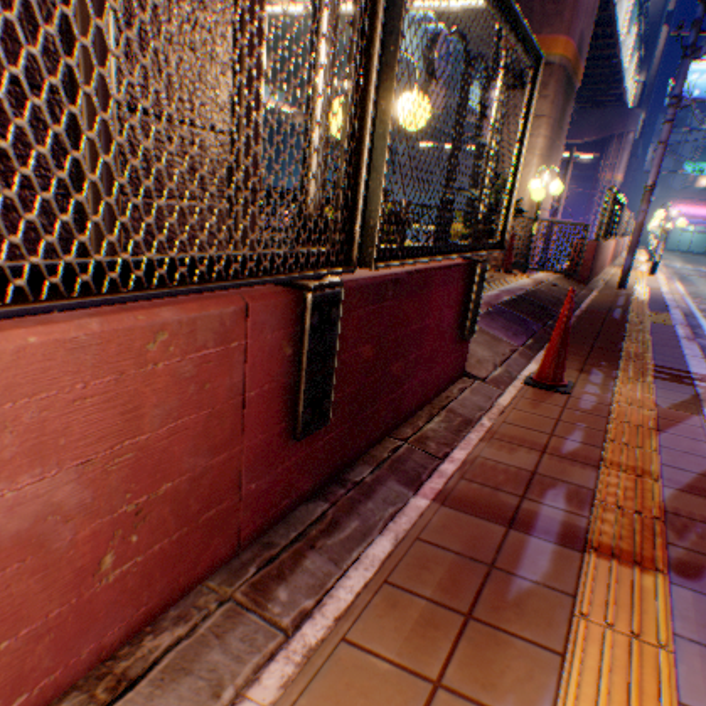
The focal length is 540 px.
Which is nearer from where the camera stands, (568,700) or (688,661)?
(568,700)

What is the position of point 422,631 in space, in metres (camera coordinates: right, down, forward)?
(0.24, 0.95, 1.73)

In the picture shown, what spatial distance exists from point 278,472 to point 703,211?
7738 cm

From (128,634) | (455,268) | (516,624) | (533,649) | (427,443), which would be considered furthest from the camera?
(455,268)

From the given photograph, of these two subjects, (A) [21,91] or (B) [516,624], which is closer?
(B) [516,624]

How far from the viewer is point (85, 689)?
1337mm

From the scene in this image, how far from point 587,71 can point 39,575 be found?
37.0 m

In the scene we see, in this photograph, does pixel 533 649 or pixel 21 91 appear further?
pixel 21 91

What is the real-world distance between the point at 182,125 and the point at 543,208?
1341cm

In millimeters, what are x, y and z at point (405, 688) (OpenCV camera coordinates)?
(156, 1006, 1496)

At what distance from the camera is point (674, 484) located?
308 cm

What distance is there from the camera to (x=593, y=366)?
5.66 meters

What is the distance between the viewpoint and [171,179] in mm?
3330

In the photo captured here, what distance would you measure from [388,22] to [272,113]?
54469mm

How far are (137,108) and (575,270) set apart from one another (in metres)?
11.7

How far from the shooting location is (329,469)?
2.54 meters

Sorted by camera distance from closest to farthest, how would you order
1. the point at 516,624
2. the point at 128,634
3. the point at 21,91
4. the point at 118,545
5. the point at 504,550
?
the point at 118,545
the point at 128,634
the point at 516,624
the point at 504,550
the point at 21,91

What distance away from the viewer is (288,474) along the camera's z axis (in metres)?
2.19

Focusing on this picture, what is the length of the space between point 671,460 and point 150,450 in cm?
330

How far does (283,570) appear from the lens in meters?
1.90

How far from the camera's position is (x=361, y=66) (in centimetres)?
173

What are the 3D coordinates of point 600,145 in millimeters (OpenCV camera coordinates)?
(18179, -14809, 41589)

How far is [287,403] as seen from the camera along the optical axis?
6.75 ft
